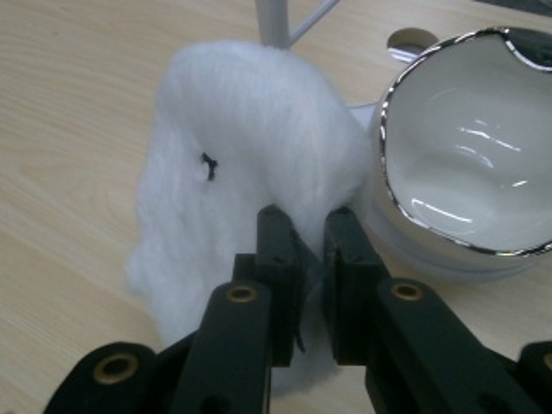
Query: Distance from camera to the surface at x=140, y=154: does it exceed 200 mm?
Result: yes
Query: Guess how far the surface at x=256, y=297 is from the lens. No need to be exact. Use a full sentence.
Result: The surface at x=256, y=297 appears at a camera distance of 69 mm.
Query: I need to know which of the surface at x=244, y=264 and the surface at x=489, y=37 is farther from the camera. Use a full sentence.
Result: Between the surface at x=244, y=264 and the surface at x=489, y=37, the object deeper in the scene is the surface at x=489, y=37.
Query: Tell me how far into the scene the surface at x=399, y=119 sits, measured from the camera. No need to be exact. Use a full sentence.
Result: The range from the camera to the surface at x=399, y=119 is 221 mm.
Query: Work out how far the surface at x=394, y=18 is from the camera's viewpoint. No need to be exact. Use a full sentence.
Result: From where the picture was taken, the surface at x=394, y=18 is about 368 mm away.
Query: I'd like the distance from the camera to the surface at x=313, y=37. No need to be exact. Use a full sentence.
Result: The z-distance from the camera to the surface at x=313, y=37 is 365 mm.
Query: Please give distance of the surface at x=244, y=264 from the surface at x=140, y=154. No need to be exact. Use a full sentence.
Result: Taking depth into account, the surface at x=244, y=264 and the surface at x=140, y=154 are 268 mm apart.
